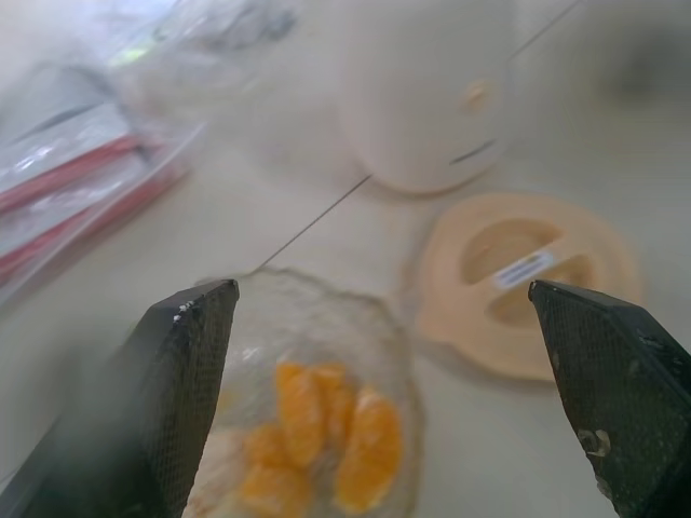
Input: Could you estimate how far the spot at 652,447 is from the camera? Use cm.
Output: 6 cm, roughly.
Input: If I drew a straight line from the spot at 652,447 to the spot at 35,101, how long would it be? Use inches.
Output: It comes to 21 in.
